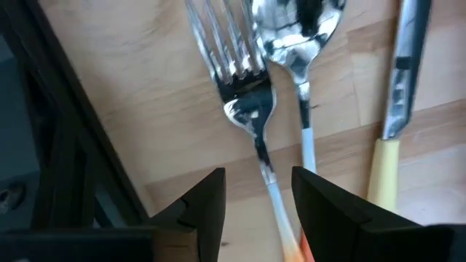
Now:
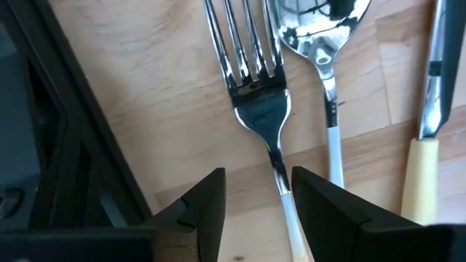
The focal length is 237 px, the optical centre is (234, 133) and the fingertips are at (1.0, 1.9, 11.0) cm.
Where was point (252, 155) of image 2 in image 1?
[239, 150]
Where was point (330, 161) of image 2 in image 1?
[304, 159]
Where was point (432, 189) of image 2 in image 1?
[394, 184]
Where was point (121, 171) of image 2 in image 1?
[115, 165]
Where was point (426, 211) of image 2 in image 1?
[387, 203]
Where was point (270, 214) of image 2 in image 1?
[258, 203]
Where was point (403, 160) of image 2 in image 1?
[368, 158]
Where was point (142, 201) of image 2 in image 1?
[132, 192]
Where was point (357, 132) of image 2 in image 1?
[329, 132]
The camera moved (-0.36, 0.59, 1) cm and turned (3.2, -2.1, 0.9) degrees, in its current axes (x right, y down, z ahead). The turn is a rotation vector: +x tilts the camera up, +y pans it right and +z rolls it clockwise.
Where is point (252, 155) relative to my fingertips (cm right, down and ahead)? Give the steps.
Same point in image 1: (239, 150)
Lens distortion: small
With the camera's turn undone = (239, 150) rotated by (-3.2, 2.1, -0.9) degrees = (248, 163)
Parallax in y = 163 - 155 = 8 px, too small to triangulate
Depth by eye ≈ 11.6 cm
Right of the camera = (x - centre x) * depth / focal length = (252 - 234) * 11.6 / 237 = 0.9 cm
Down from the camera = (y - centre y) * depth / focal length = (155 - 133) * 11.6 / 237 = 1.1 cm
Offset = (right, down, depth) - fingertips = (0.9, 1.1, 11.6) - (1.0, 1.9, 11.0) = (-0.1, -0.8, 0.6) cm
If I closed now, would that point be between the fingertips? maybe
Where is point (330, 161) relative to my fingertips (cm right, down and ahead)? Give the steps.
Same point in image 1: (304, 159)
Lens distortion: small
With the camera's turn undone = (304, 159) rotated by (-3.2, 2.1, -0.9) degrees = (315, 172)
Parallax in x = 315 - 330 = -15 px
Pixels from centre = 315 - 234 = 81 px
Depth = (focal length * move right - pixels from centre * move ahead) / parallax = (237 * (-0.36) - 81 * 1) / (-15) = (-85.32 - 81) / (-15) = -166.32 / (-15) = 11.1 cm
Right of the camera = (x - centre x) * depth / focal length = (330 - 234) * 11.1 / 237 = 4.5 cm
Down from the camera = (y - centre y) * depth / focal length = (161 - 133) * 11.1 / 237 = 1.3 cm
Offset = (right, down, depth) - fingertips = (4.5, 1.3, 11.1) - (1.0, 1.9, 11.0) = (3.5, -0.6, 0.1) cm
If I closed now, would that point be between the fingertips? maybe
